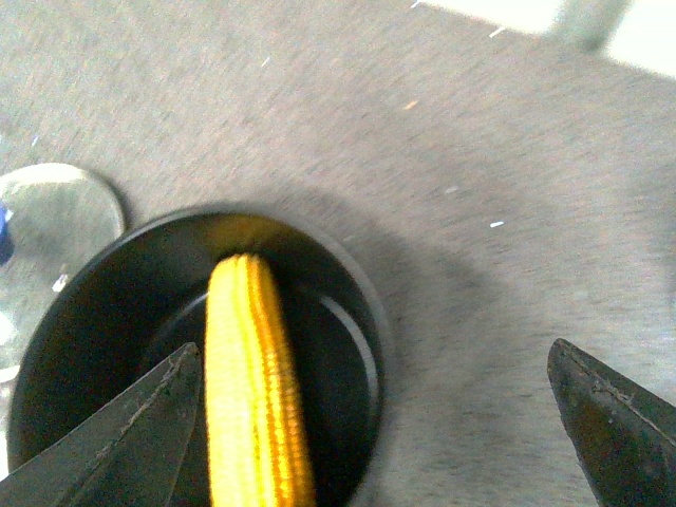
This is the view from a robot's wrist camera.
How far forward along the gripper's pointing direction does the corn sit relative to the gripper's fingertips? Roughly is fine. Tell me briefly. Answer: 45 mm in the pointing direction.
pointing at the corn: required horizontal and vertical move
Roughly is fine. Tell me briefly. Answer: You'd go 45 mm left and 108 mm down.
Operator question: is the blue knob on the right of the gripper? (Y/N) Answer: N
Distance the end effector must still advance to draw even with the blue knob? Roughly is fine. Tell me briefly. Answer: The blue knob: 173 mm.
